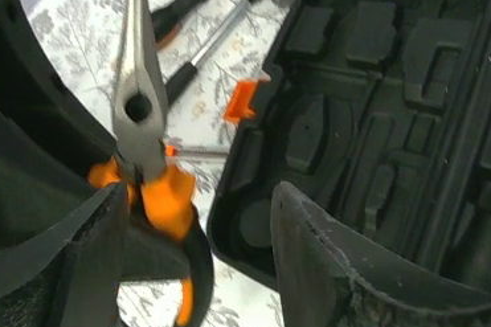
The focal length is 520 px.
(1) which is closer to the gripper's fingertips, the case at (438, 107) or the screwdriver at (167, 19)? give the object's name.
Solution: the case
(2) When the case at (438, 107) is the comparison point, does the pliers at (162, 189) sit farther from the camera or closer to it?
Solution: closer
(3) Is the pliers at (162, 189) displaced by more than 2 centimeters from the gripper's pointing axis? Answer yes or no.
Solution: yes
